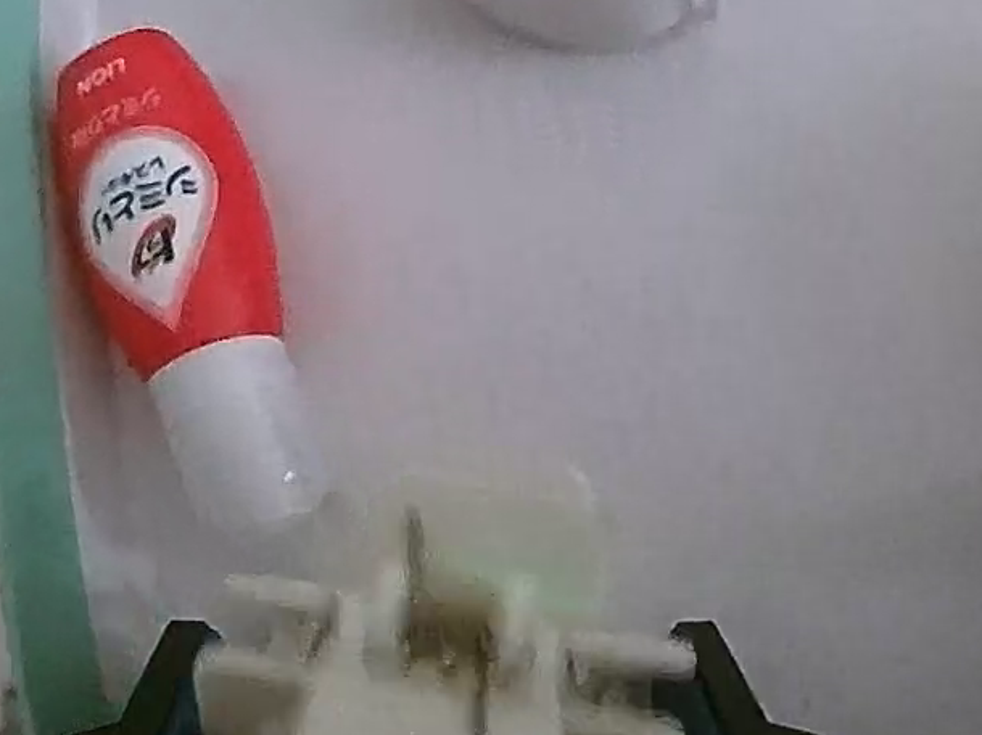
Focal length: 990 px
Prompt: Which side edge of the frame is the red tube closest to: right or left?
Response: Left.

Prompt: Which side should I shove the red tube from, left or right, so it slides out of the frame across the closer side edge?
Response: Right.

